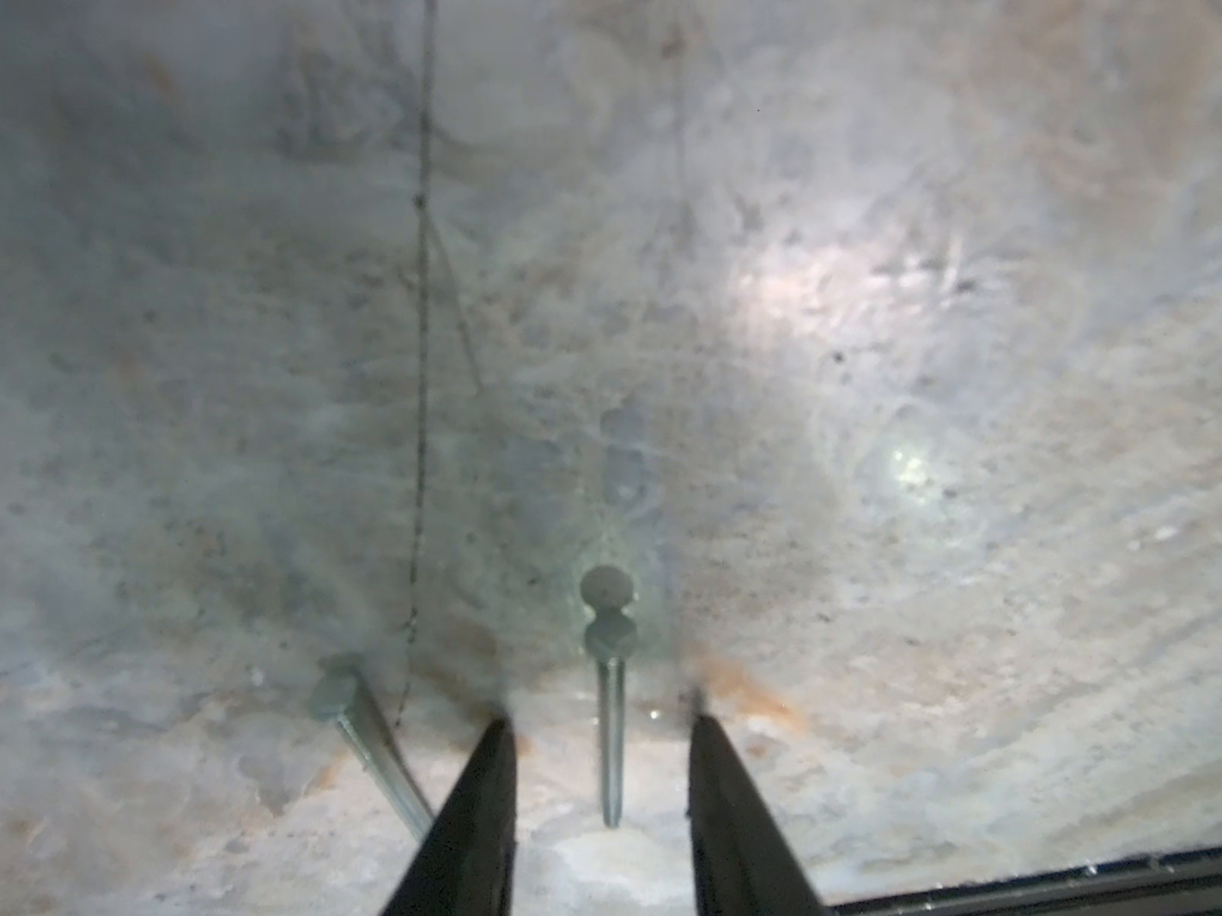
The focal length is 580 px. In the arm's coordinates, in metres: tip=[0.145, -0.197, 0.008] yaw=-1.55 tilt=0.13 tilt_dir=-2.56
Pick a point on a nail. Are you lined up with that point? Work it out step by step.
Nail: pixel (611, 743)
Where the gripper would land: (600, 735)
Error right in the picture ≈ 0.002 m
Error up in the picture ≈ -0.002 m
Picture right, in the arm's axes = (cos(yaw), sin(yaw)) = (cos(-1.55), sin(-1.55)) = (0.021, -1.000)
Picture up, in the arm's axes = (-sin(yaw), cos(yaw)) = (1.000, 0.021)
Move = error right × picture right + error up × picture up = 0.002 × (0.021, -1.000) + (-0.002) × (1.000, 0.021) = (-0.002, -0.002) m
New position = tip + move = (0.145, -0.197) + (-0.002, -0.002) = (0.143, -0.199) m
Distance to move = √((-0.002)² + (-0.002)²) = 0.003 m
Lined up (within 0.02 m)? 0.003 < 0.02, so yes
